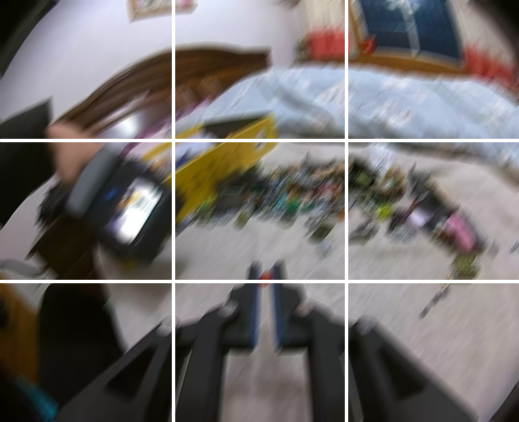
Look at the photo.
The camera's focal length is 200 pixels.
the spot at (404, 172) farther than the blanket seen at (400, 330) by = 6.4 inches
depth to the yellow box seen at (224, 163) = 15.4 inches
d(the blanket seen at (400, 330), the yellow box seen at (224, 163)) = 15.6 inches
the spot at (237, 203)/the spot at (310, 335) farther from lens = the spot at (237, 203)
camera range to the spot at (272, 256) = 9.2 inches
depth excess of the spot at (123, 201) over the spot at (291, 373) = 1.3 inches
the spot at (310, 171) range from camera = 13.1 inches
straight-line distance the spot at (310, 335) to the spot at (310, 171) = 11.9 inches
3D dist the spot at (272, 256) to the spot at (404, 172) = 10.9 inches
